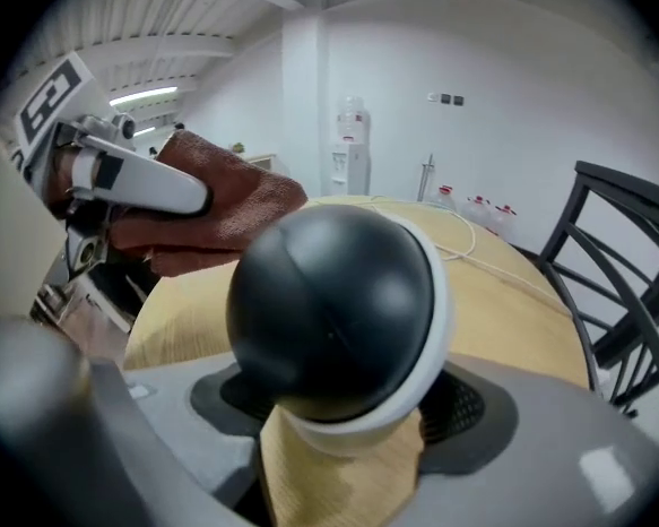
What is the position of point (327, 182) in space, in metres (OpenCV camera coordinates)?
(-0.035, -0.905, 1.813)

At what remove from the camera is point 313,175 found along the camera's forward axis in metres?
1.893

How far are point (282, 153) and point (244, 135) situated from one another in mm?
912

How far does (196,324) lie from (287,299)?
15.5 centimetres

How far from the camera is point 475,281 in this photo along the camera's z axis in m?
0.159

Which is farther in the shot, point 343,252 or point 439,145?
point 439,145

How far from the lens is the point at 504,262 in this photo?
0.177m

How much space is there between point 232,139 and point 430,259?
12.139ft

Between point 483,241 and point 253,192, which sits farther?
point 483,241

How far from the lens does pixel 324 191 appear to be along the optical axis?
6.236 ft

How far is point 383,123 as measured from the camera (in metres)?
1.331

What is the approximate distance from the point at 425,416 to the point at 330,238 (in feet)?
0.444

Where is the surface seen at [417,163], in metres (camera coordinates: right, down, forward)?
(0.828, -0.972, 1.376)

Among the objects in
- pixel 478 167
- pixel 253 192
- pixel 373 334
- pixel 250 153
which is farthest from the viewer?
pixel 250 153

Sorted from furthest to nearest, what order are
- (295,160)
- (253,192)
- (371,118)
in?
(295,160), (371,118), (253,192)

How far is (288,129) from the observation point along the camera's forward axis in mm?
1737

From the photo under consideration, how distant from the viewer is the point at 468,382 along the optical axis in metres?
0.058

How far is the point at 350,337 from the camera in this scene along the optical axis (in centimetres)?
6.4

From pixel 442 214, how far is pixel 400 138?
1552 millimetres

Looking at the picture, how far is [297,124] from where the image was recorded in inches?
64.63

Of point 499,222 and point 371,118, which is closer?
point 499,222

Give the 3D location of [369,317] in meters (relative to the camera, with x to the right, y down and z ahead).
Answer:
(0.015, 0.021, 0.064)

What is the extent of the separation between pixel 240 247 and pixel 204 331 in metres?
0.102
